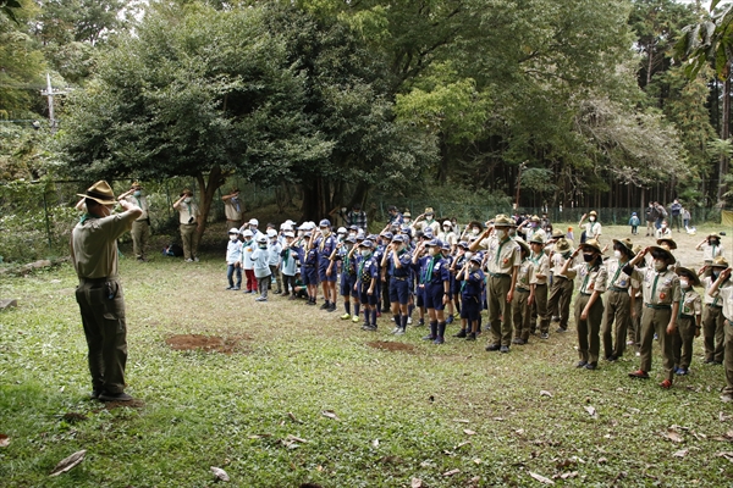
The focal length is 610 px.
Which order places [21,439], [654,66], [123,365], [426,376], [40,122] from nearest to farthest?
[21,439] < [123,365] < [426,376] < [40,122] < [654,66]

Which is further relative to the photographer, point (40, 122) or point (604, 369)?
point (40, 122)

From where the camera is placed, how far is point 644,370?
895 cm

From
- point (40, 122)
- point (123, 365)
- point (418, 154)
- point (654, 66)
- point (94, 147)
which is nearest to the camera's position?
point (123, 365)

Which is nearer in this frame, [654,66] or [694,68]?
[694,68]

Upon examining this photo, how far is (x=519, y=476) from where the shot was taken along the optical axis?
563 centimetres

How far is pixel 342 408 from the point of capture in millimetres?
6969

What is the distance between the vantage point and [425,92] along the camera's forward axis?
72.5ft

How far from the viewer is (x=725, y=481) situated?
18.6 ft

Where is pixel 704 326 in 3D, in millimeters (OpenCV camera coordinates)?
(5599, 1367, 10125)

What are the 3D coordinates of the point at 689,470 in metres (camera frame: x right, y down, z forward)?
(3.12, 2.19, 5.91)

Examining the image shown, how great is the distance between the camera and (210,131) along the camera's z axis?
18.7 meters

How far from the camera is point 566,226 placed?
3738 cm

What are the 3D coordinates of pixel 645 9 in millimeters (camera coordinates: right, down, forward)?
(21679, -18263, 47438)

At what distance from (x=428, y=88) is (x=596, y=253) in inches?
555

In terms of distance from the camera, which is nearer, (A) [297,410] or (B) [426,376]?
(A) [297,410]

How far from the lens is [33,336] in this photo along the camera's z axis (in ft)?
30.6

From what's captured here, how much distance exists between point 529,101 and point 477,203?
23.7ft

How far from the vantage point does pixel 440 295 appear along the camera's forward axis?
36.4 feet

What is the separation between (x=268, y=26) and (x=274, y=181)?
6.14 m

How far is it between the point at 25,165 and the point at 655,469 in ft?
68.9

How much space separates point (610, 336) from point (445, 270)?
2974 millimetres

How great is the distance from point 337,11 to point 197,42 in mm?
5458
